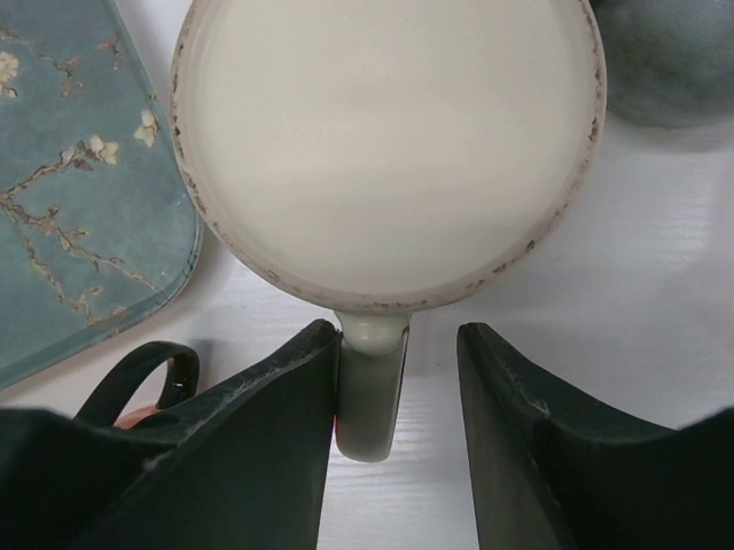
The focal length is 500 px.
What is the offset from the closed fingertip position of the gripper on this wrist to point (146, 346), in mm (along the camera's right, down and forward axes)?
(-96, 11, 51)

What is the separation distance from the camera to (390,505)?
0.219m

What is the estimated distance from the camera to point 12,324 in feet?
0.795

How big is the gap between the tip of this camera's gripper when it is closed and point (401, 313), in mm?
37

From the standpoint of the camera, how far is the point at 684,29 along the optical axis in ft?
0.442

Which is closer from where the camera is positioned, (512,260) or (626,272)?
(512,260)

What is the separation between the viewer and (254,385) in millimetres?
93

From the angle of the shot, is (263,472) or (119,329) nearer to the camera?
(263,472)

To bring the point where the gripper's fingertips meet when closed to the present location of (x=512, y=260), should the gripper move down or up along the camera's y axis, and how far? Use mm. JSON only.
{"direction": "up", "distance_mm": 21}

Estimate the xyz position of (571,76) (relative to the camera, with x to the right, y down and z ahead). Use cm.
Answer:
(4.3, -4.2, 10.1)

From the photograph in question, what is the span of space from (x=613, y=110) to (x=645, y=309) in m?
0.086

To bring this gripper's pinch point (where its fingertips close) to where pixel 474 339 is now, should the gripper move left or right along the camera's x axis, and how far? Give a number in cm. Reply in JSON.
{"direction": "right", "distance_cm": 1.8}

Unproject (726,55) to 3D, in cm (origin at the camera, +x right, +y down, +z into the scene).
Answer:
(10.4, -6.4, 13.4)

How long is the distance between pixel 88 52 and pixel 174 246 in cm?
10.1

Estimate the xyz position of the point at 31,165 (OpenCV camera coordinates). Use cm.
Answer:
(-15.6, -5.1, 24.1)

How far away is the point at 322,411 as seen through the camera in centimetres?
12.3

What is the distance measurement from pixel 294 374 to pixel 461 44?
0.077 meters

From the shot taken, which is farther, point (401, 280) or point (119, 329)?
point (119, 329)

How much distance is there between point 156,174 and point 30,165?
0.203ft

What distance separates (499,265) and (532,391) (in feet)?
0.095

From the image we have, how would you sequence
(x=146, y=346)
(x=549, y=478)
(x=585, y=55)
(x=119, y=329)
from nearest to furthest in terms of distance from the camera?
1. (x=549, y=478)
2. (x=585, y=55)
3. (x=146, y=346)
4. (x=119, y=329)

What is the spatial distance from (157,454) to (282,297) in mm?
183

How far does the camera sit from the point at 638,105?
0.178 m

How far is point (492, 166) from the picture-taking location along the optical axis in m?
0.104

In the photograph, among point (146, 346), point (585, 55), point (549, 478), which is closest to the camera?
point (549, 478)

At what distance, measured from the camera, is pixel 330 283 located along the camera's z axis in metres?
0.112

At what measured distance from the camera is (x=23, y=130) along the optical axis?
9.54 inches
